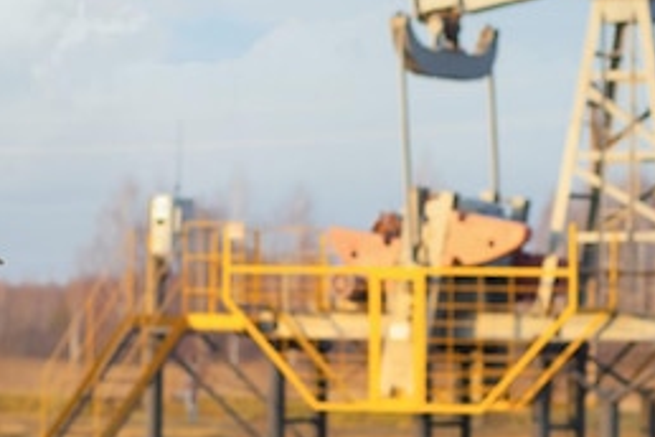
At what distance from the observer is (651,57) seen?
95.4 ft

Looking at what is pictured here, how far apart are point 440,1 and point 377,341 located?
438 centimetres

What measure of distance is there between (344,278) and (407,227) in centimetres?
161

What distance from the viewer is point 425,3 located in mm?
30323

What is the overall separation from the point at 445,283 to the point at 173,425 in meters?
15.9

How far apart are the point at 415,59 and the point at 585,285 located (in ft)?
11.7

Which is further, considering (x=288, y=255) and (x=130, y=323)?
(x=288, y=255)

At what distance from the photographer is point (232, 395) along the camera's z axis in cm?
6137

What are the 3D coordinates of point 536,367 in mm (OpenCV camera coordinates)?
(2703, 1917, 31147)

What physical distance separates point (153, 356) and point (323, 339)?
2.12 m

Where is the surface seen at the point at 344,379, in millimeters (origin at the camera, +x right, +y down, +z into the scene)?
(207, 2025, 30285)

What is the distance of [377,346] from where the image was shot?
1153 inches

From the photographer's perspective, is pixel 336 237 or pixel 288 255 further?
pixel 288 255

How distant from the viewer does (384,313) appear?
2979 centimetres

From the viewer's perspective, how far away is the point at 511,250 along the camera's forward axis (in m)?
29.3

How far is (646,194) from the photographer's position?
2945 cm

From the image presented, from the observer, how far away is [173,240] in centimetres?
3054

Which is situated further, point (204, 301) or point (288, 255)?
point (288, 255)

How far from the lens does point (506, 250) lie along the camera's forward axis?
2915 cm

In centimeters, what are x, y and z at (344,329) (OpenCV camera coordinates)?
(20, 136, 2967)

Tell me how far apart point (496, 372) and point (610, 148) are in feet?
10.2
